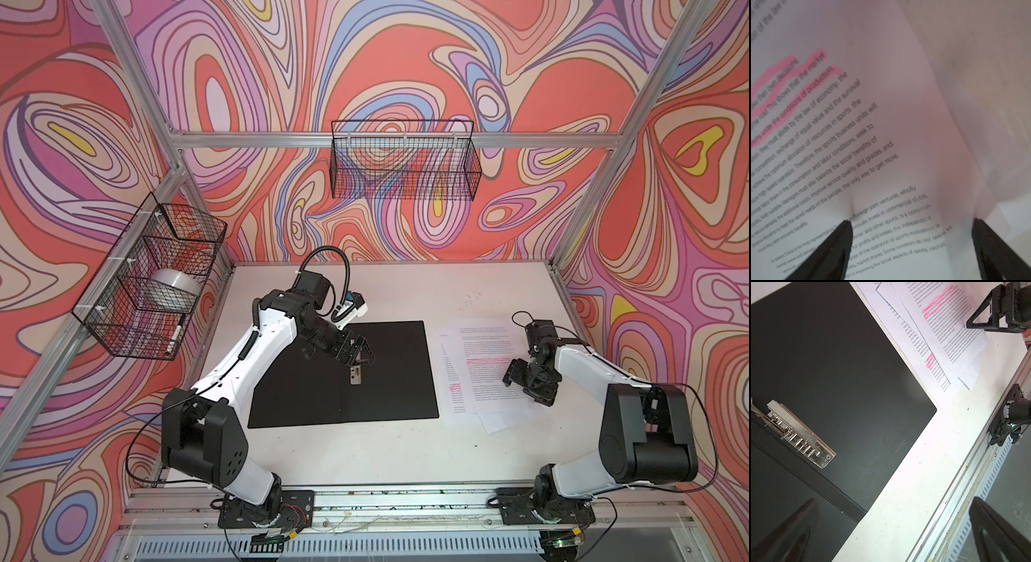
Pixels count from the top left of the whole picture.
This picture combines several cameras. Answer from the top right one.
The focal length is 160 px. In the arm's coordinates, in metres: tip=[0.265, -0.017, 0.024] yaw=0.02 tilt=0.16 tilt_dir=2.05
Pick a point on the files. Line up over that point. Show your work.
Files: pixel (840, 145)
Spot straight below the gripper: (911, 209)
Gap right in the picture: about -0.042 m
Gap up in the picture: about 0.045 m
Picture right, in the arm's axes = (cos(yaw), sin(yaw)) = (cos(0.02), sin(0.02)) = (1.000, 0.020)
Picture up, in the arm's axes = (-sin(yaw), cos(yaw)) = (-0.020, 1.000)
Move = gap right * picture right + gap up * picture up = -0.042 * (1.000, 0.020) + 0.045 * (-0.020, 1.000) = (-0.043, 0.044) m
Goal = tip + move = (0.265, -0.017) + (-0.043, 0.044) = (0.222, 0.027) m
Length of the move = sqrt((-0.043)^2 + 0.044^2) = 0.062 m
Lined up to begin with (within 0.02 m)? 0.062 >= 0.02, so no
